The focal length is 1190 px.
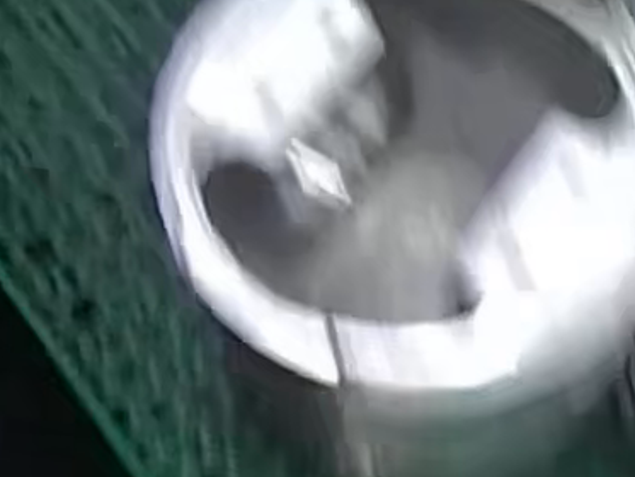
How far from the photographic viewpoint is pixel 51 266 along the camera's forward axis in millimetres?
329

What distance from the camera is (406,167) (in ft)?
0.94

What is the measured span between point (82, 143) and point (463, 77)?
0.384 ft

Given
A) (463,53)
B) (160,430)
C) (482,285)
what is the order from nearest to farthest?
(482,285) → (463,53) → (160,430)

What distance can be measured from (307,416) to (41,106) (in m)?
0.12

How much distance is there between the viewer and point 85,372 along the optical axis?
1.054 ft

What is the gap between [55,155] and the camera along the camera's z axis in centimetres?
34.3

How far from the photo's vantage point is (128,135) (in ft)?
1.14

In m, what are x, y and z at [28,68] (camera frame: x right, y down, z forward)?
(-0.085, -0.050, 0.359)

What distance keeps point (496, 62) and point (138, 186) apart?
0.12 meters

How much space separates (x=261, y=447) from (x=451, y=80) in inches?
4.09

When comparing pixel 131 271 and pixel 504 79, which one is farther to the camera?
pixel 131 271

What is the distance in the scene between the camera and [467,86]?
0.30 meters

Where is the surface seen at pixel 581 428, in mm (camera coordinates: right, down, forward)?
(66, 47, 293)

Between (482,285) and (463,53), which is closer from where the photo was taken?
(482,285)

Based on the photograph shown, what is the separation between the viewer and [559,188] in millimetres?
222

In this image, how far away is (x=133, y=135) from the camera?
0.35 metres

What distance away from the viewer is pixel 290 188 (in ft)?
0.89

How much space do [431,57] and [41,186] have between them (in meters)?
0.12

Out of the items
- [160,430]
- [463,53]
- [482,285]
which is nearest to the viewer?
[482,285]

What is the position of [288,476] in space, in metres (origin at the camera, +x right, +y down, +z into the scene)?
(-0.007, 0.059, 0.303)

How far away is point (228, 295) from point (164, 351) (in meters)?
0.12

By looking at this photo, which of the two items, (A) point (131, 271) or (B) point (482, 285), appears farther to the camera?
(A) point (131, 271)
